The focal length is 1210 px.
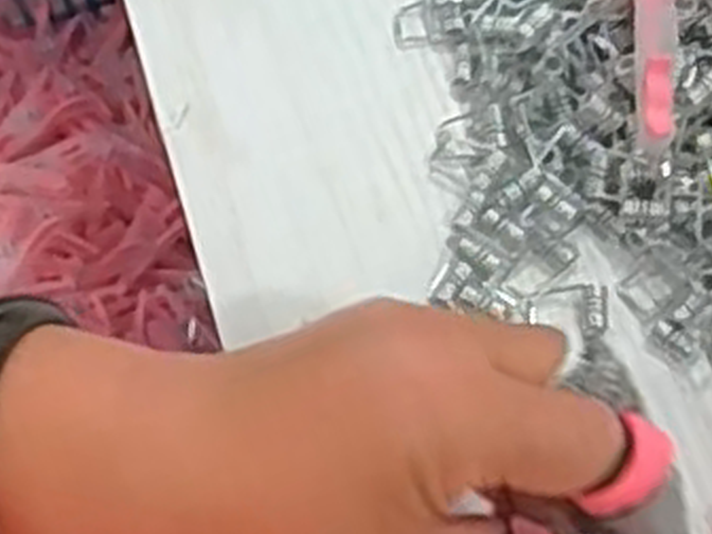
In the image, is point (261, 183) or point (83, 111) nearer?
point (261, 183)

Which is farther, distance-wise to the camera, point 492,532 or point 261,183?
point 261,183

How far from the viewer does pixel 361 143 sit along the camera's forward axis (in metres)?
0.38

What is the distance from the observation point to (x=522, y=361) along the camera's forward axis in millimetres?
264

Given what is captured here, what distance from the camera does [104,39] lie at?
1.00 metres

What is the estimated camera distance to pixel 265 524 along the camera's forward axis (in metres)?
0.26

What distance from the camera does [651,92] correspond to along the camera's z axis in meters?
0.34

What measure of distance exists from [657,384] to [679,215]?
0.05 metres

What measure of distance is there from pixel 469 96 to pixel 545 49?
2.8 cm

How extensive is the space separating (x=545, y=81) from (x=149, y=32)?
13.0 centimetres

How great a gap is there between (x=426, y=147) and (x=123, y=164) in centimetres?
49.2

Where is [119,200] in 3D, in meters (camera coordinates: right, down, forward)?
(-0.160, -0.045, 0.825)

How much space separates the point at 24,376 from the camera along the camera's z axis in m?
0.28

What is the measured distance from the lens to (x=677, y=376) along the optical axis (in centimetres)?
34.4

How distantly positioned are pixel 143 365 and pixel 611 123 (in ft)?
0.53

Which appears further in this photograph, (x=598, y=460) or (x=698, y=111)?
(x=698, y=111)

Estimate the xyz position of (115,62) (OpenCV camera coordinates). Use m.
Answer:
(-0.194, -0.165, 0.986)

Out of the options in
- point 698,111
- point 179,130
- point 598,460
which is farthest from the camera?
point 179,130

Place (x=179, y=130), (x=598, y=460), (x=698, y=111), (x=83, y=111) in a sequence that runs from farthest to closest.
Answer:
1. (x=83, y=111)
2. (x=179, y=130)
3. (x=698, y=111)
4. (x=598, y=460)

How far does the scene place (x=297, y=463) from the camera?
247 mm

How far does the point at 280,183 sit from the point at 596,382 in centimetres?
14.2

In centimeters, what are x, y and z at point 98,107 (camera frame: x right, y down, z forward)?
(-18.6, -11.6, 88.5)

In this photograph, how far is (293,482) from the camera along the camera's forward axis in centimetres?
24.9
